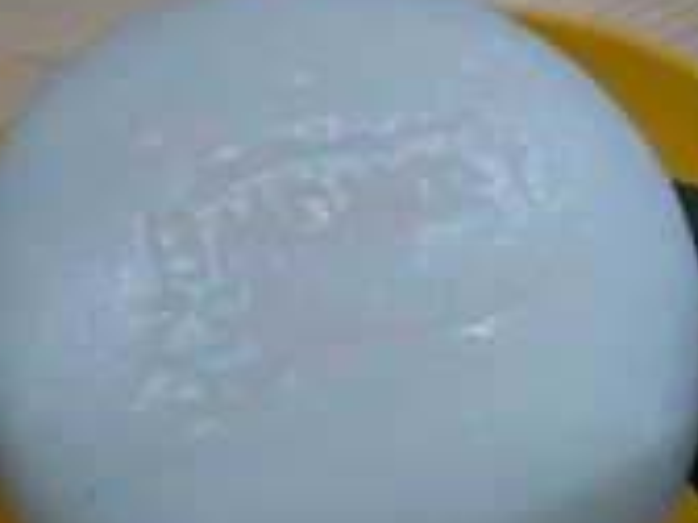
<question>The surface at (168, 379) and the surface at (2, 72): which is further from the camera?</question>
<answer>the surface at (2, 72)</answer>
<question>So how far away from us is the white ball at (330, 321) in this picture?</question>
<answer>2.9 inches</answer>
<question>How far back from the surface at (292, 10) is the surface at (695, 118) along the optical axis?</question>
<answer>1.6 inches</answer>
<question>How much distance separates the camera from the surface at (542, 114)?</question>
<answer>3.2 inches</answer>
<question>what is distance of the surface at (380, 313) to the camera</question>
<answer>2.9 inches</answer>
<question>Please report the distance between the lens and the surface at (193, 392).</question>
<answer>2.8 inches</answer>
